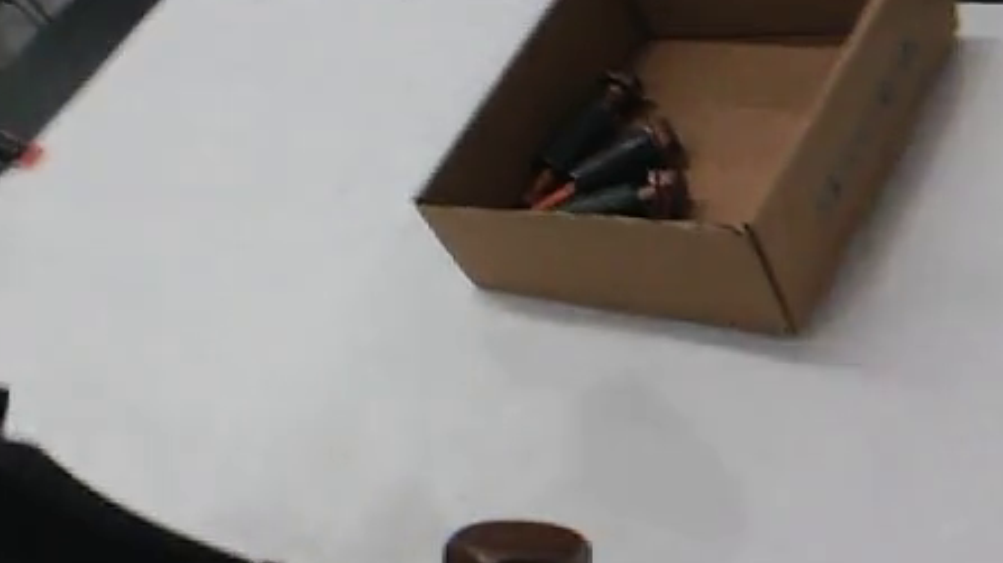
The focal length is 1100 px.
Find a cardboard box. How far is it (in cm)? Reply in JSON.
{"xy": [838, 113], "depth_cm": 34.5}
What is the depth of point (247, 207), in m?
0.549
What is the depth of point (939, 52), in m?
0.380
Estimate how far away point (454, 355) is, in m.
0.408
